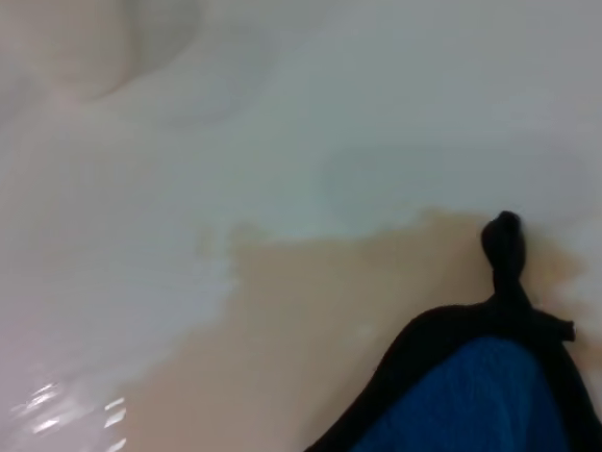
### What distance separates pixel 319,73 from the camera? Answer in a sentence.
It's about 28.5 centimetres away.

### What distance separates pixel 294,296 from the camera? Answer in a sentence.
It's about 23.2 centimetres away.

### What distance separates the tan puddle @ 320,315 from the camera? Answer in a sentence.
It's about 22.5 centimetres away.

### What distance separates pixel 217,183 from the camera? Answer in a sentence.
It's about 26.8 centimetres away.

### What distance separates pixel 151,79 from the camera? Answer in a sentence.
It's about 31.1 centimetres away.

### What distance separates pixel 488,16 from the camera? Answer in a sentence.
It's about 27.7 centimetres away.

### Is pixel 7,346 at a shallower depth than pixel 512,241? Write 1 for yes and 0 for no.
0

